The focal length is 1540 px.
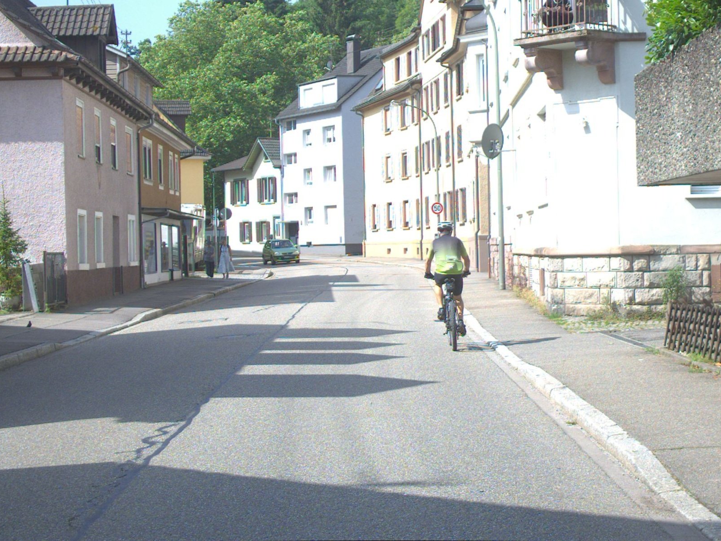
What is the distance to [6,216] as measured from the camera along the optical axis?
3577cm

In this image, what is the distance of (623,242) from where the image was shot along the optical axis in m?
26.1

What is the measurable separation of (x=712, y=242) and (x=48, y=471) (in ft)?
56.8

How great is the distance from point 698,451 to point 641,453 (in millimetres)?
374

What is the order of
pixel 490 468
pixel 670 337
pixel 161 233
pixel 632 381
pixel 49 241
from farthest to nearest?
pixel 161 233, pixel 49 241, pixel 670 337, pixel 632 381, pixel 490 468

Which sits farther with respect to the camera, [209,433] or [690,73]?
[690,73]

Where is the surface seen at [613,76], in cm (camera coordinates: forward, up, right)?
(2599, 325, 427)

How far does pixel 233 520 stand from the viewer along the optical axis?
8473 millimetres

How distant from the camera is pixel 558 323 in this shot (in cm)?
2629

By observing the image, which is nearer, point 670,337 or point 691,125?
point 691,125

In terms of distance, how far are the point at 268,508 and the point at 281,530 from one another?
692 mm

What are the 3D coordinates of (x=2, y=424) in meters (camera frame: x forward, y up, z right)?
(14.21, -1.40, -3.29)

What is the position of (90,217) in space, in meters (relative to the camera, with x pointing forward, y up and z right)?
(37.11, 1.27, -6.46)

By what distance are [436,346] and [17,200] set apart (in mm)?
16690

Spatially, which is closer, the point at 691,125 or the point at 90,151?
the point at 691,125

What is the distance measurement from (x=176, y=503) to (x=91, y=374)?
1044 cm

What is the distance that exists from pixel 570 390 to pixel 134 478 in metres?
5.71

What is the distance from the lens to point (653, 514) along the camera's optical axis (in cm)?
866

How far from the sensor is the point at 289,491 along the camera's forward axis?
951 cm

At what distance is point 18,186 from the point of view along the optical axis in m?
35.8

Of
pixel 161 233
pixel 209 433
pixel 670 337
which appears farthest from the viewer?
pixel 161 233

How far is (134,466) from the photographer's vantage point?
10.6 metres

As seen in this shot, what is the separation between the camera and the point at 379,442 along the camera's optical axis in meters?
11.7
